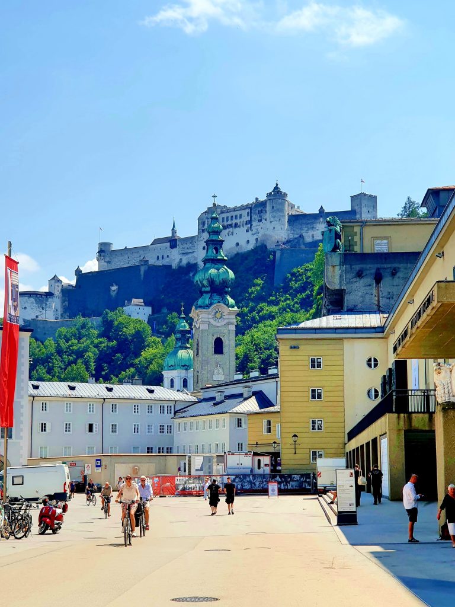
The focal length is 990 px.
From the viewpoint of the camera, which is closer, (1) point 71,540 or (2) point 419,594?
(2) point 419,594

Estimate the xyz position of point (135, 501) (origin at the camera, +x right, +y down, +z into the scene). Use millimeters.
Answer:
(-2087, 4489, 22359)

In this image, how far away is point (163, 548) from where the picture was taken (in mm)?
20484

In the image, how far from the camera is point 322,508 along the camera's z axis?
116ft

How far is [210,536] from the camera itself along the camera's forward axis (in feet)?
79.2

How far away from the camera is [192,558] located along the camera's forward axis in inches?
700

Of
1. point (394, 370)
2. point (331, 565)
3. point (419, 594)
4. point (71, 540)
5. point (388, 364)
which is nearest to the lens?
point (419, 594)

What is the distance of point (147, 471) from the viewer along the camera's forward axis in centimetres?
7281

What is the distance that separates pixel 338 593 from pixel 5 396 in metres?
16.4

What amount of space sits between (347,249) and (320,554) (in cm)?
4756

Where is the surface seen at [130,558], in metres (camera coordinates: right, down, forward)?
(-1.78, 4.66, 18.09)

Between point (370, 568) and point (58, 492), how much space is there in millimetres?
27687

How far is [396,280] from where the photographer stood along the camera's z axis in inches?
2282

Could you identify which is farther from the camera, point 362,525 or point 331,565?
point 362,525

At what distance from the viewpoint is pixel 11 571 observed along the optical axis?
52.1ft

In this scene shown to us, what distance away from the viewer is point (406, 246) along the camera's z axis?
6216 cm

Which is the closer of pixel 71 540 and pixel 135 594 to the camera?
pixel 135 594

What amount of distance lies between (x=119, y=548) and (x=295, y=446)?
3189cm

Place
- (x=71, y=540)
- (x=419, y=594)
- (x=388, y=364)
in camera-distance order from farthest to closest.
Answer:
1. (x=388, y=364)
2. (x=71, y=540)
3. (x=419, y=594)

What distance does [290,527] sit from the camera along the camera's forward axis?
87.1 ft

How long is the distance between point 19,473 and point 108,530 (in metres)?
14.9

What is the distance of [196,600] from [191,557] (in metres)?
6.01

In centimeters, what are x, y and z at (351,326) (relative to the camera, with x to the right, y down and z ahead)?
(662, 122, 5266)
